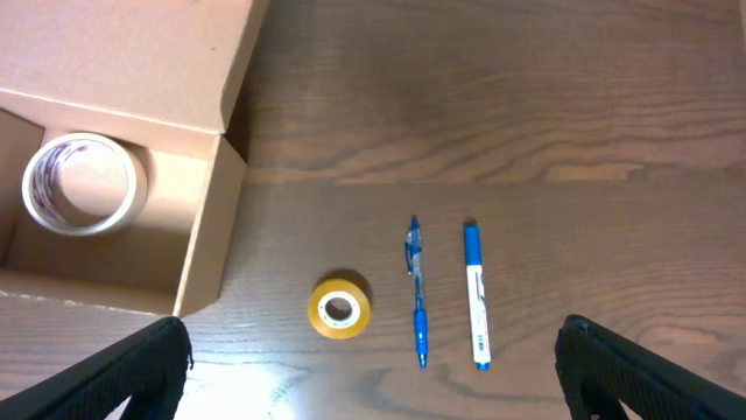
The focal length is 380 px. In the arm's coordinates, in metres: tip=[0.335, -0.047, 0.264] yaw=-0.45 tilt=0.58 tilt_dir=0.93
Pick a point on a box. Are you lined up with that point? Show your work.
Box: pixel (122, 70)
Spot straight below the gripper: (334, 285)
Gap right in the image ≈ -0.162 m
Gap up in the image ≈ 0.158 m
Image right, in the arm's axes = (cos(yaw), sin(yaw)) = (cos(-0.45), sin(-0.45)) = (0.900, -0.435)
Image up, in the arm's axes = (-sin(yaw), cos(yaw)) = (0.435, 0.900)
Move = gap right × image right + gap up × image up = -0.162 × (0.900, -0.435) + 0.158 × (0.435, 0.900) = (-0.077, 0.213) m
Goal = tip + move = (0.335, -0.047) + (-0.077, 0.213) = (0.258, 0.166) m
Length of the move = √((-0.077)² + 0.213²) = 0.226 m
Lined up (within 0.02 m)? 0.226 ≥ 0.02, so no
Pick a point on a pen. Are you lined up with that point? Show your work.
Pen: pixel (472, 246)
Spot straight below the gripper: (334, 285)
Gap right in the image ≈ 0.135 m
Gap up in the image ≈ 0.038 m
Image right, in the arm's axes = (cos(yaw), sin(yaw)) = (cos(-0.45), sin(-0.45)) = (0.900, -0.435)
Image up, in the arm's axes = (-sin(yaw), cos(yaw)) = (0.435, 0.900)
Move = gap right × image right + gap up × image up = 0.135 × (0.900, -0.435) + 0.038 × (0.435, 0.900) = (0.138, -0.025) m
Goal = tip + move = (0.335, -0.047) + (0.138, -0.025) = (0.473, -0.072) m
Length of the move = √(0.138² + (-0.025)²) = 0.140 m
Lined up (within 0.02 m)? 0.140 ≥ 0.02, so no
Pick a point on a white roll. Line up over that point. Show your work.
White roll: pixel (78, 146)
Spot straight below the gripper: (334, 285)
Gap right in the image ≈ -0.234 m
Gap up in the image ≈ 0.122 m
Image right, in the arm's axes = (cos(yaw), sin(yaw)) = (cos(-0.45), sin(-0.45)) = (0.900, -0.435)
Image up, in the arm's axes = (-sin(yaw), cos(yaw)) = (0.435, 0.900)
Move = gap right × image right + gap up × image up = -0.234 × (0.900, -0.435) + 0.122 × (0.435, 0.900) = (-0.158, 0.212) m
Goal = tip + move = (0.335, -0.047) + (-0.158, 0.212) = (0.177, 0.165) m
Length of the move = √((-0.158)² + 0.212²) = 0.264 m
Lined up before moving (within 0.02 m)? 0.264 ≥ 0.02, so no
